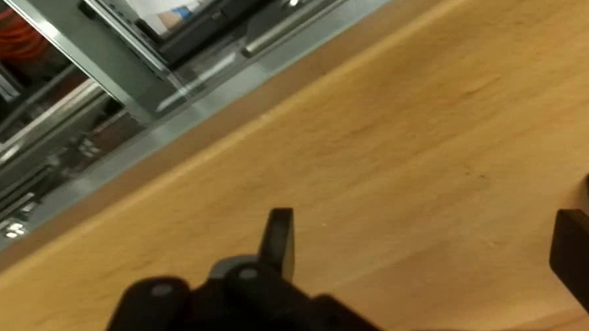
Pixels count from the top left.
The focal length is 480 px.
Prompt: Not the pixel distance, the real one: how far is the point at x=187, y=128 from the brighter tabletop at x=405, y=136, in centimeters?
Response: It's about 11.6 centimeters.

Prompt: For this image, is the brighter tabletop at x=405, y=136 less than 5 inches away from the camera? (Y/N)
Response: N

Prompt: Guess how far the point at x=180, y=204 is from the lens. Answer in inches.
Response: Roughly 9.7 inches.

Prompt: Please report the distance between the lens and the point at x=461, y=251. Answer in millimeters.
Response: About 259 millimeters from the camera.

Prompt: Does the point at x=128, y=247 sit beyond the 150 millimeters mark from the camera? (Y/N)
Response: Y

